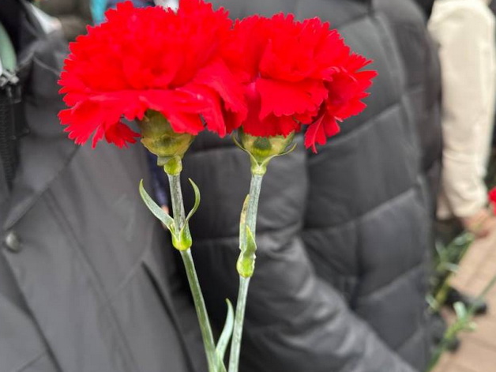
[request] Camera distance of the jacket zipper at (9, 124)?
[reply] roughly 0.439 m
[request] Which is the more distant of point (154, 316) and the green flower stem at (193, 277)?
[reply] point (154, 316)
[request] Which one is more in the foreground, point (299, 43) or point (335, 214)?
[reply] point (299, 43)
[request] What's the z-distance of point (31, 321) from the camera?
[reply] roughly 0.425 m
